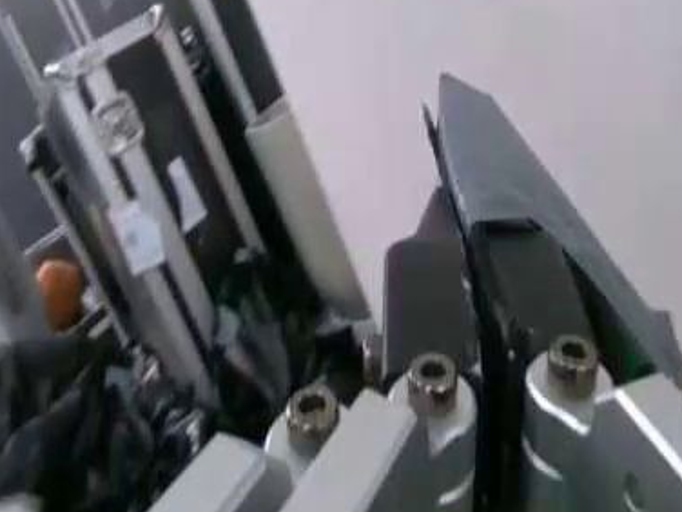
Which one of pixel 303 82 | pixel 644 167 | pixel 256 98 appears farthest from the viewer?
pixel 256 98

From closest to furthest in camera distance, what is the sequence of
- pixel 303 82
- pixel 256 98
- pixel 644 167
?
pixel 644 167, pixel 303 82, pixel 256 98

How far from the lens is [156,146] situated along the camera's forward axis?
1.202 meters

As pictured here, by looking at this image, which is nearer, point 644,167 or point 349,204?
point 644,167

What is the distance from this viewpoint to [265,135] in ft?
3.923

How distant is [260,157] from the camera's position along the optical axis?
1242 mm

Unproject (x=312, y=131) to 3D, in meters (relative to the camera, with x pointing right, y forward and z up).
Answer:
(-0.037, 0.822, 0.130)

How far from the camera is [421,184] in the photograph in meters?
0.708

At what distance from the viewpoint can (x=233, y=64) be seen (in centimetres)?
148.5

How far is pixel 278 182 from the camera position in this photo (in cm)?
123.7

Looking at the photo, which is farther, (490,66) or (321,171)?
(321,171)

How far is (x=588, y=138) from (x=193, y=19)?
48.11 inches

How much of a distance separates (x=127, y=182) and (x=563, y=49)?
904 millimetres

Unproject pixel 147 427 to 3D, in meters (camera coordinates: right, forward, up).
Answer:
(-0.290, 0.940, -0.194)

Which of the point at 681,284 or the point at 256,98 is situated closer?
the point at 681,284

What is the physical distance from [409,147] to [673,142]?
30.6 centimetres

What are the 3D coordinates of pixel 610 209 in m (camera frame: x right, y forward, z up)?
(0.256, 0.536, 0.033)

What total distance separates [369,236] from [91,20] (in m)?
1.512

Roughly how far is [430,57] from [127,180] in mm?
752

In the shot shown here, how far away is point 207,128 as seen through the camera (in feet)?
4.106

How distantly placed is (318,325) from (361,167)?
0.538 metres

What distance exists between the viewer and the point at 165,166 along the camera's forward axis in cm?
121.1

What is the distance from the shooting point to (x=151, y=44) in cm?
119.4
